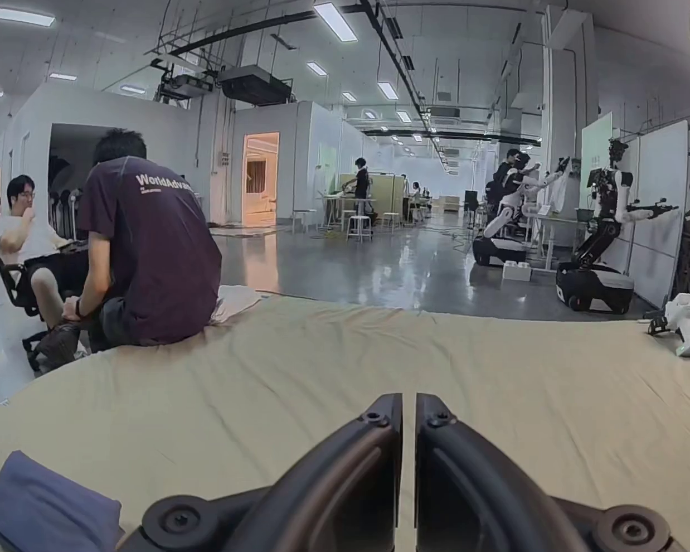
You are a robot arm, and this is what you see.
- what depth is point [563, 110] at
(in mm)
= 4310
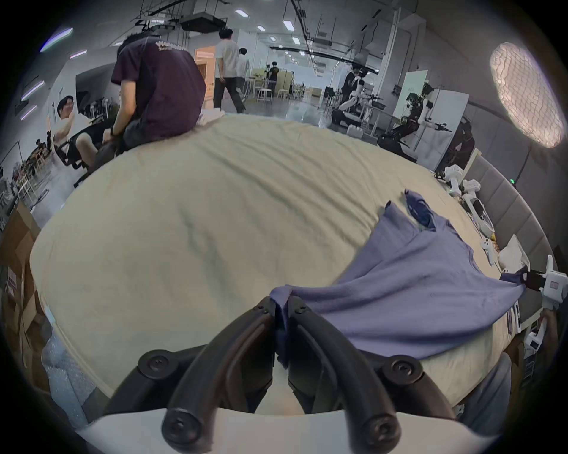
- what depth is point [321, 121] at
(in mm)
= 3354
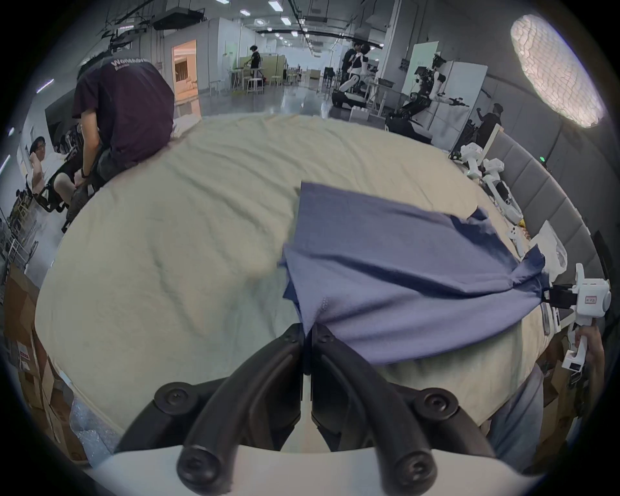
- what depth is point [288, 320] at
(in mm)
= 212
